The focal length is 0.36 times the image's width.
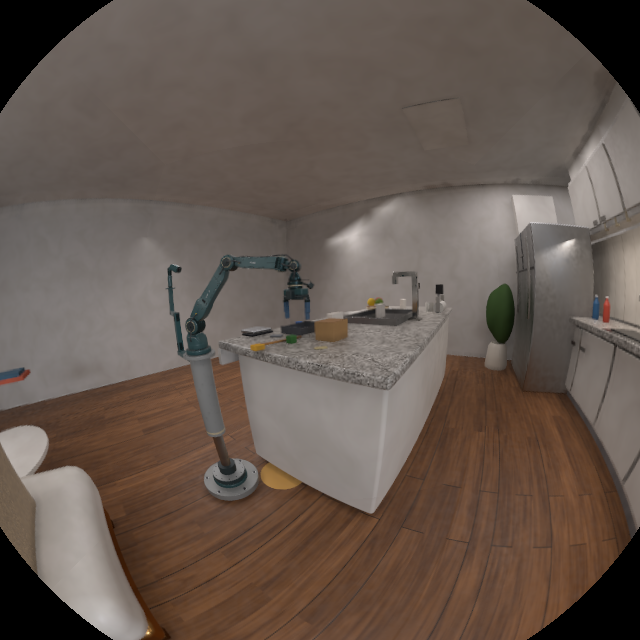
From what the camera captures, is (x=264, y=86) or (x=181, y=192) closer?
(x=264, y=86)

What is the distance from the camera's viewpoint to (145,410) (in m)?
1.953

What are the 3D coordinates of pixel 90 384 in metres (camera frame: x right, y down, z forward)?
(-3.596, 1.010, 2.203)

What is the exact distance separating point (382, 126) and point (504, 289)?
261.1 centimetres

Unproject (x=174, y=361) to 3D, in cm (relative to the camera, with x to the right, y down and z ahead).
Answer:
(-260.1, 74.2, 349.4)

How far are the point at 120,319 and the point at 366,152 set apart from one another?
14.308ft

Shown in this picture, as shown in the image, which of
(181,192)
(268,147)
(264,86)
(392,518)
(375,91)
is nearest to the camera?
(392,518)

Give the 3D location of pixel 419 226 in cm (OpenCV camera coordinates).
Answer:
(178.1, -167.3, 361.5)

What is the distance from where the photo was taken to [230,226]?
4.258 m

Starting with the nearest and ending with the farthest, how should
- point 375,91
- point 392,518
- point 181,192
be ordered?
point 392,518 < point 375,91 < point 181,192

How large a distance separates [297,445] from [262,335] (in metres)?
0.697

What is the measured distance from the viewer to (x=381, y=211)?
3.996 m

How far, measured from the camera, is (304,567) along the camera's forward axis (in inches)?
23.95

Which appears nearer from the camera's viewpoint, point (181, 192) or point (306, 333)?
point (306, 333)

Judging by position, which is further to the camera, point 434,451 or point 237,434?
point 237,434

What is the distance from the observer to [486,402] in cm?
188.2

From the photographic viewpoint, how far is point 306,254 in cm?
525.0

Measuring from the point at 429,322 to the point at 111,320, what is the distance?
13.791ft

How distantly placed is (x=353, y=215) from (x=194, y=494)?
4.917 meters

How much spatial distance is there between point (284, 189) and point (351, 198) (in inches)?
53.99

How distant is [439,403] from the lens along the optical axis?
2.071m

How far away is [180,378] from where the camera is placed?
118.03 inches

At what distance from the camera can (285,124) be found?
69.77 inches
